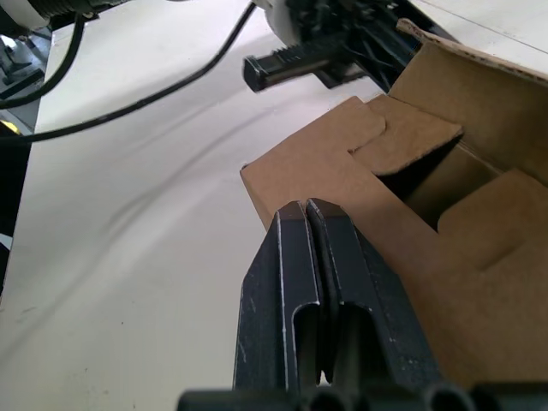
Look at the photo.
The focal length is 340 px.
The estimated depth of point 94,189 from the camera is 252 mm.
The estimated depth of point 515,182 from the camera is 97 mm.
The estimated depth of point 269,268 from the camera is 69 mm.
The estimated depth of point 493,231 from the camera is 89 mm.
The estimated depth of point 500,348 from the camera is 72 mm.
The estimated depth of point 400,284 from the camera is 68 mm.
